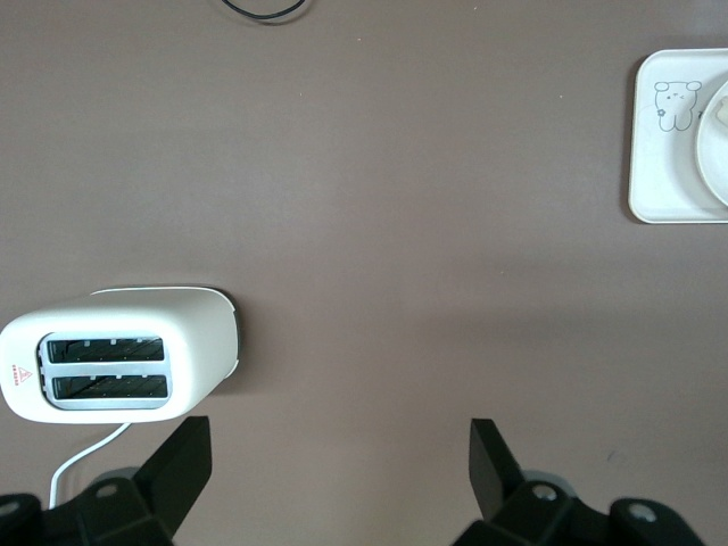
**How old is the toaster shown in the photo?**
The photo cannot show this.

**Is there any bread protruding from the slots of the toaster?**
No, there is none.

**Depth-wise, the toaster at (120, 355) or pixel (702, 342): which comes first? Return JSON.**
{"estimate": "toaster at (120, 355)"}

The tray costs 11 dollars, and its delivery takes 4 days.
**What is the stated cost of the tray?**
The stated cost of the tray is 11 dollars.

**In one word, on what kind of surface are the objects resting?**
Table

